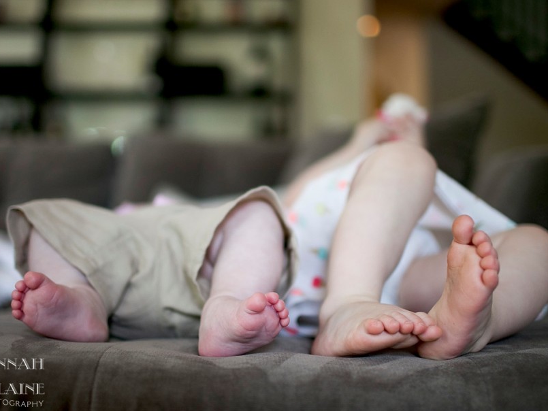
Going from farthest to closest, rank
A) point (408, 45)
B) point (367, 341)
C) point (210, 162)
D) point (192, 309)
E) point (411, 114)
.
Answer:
point (408, 45) > point (210, 162) > point (411, 114) > point (192, 309) > point (367, 341)

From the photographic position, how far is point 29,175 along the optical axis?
191cm

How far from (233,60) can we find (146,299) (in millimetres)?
3317

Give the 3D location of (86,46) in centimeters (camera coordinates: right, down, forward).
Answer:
(-135, -115, 389)

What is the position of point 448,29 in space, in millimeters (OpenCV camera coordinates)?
(1807, -1824, 5521)

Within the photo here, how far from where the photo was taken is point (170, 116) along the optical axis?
3744 millimetres

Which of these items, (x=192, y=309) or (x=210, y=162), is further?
(x=210, y=162)

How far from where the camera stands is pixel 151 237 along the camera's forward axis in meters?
0.77

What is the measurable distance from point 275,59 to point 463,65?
8.20 feet

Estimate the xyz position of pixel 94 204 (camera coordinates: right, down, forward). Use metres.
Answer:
(-0.63, 0.00, 1.92)

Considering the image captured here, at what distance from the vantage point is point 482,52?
5.16 metres

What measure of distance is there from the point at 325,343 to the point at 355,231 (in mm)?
154

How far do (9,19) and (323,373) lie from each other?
4.15 meters

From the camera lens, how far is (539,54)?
4.49m

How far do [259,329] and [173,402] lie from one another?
0.11 meters

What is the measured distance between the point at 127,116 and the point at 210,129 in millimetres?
606

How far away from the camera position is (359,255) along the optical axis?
67cm

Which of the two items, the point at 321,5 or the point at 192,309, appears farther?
the point at 321,5

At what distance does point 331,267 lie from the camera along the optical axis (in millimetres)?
691

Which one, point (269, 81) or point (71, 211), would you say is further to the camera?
point (269, 81)

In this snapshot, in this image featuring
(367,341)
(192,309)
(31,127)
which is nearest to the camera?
(367,341)

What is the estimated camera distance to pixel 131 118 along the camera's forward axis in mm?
3879

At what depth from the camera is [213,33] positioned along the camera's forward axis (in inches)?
150
